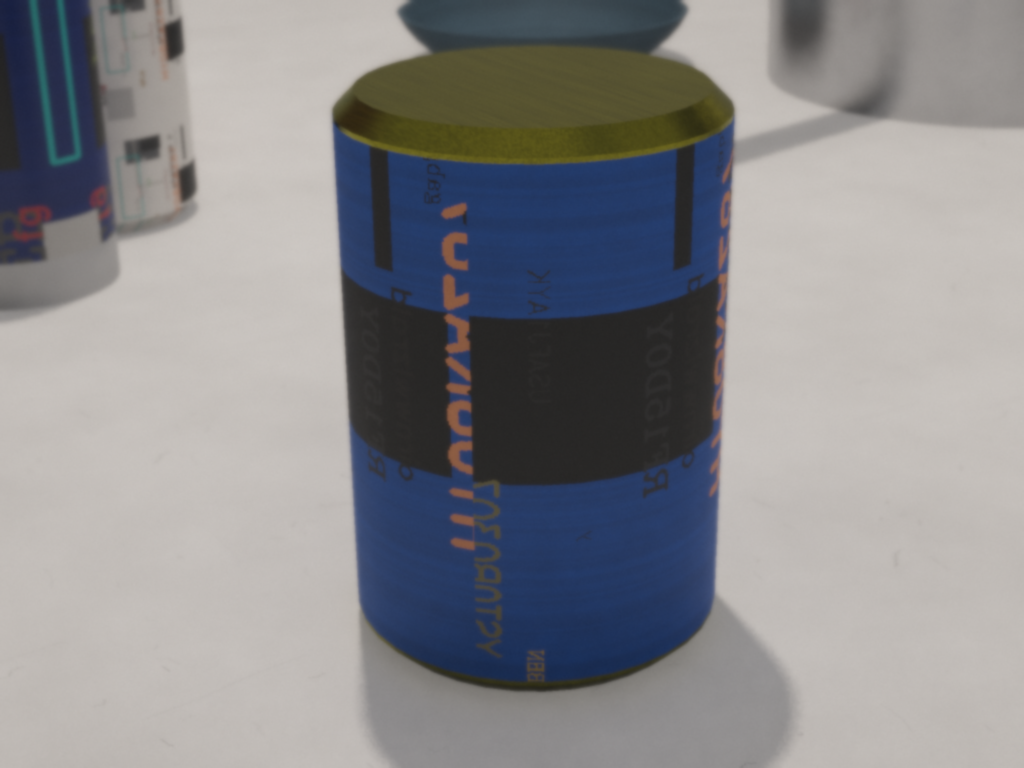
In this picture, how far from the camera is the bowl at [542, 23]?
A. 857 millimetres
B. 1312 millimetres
A. 857 millimetres
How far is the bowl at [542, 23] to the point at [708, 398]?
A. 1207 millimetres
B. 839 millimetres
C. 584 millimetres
C. 584 millimetres
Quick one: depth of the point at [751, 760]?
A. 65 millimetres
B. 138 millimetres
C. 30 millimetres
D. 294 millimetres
D. 294 millimetres
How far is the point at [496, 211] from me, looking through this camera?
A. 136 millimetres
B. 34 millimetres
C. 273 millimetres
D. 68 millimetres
C. 273 millimetres
